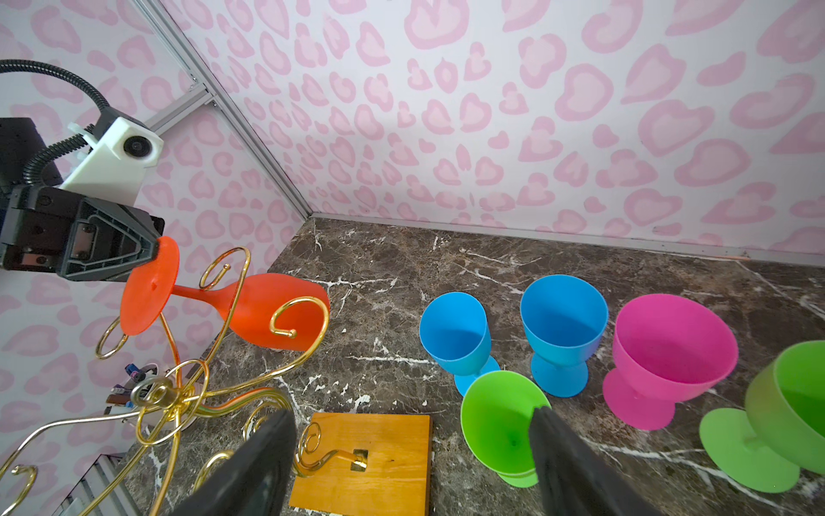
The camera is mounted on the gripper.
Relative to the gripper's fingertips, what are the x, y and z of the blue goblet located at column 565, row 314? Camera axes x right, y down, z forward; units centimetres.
(19.3, 1.3, 26.1)
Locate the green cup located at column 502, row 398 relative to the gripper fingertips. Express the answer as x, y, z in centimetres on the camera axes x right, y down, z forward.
(9.7, 8.4, 20.2)
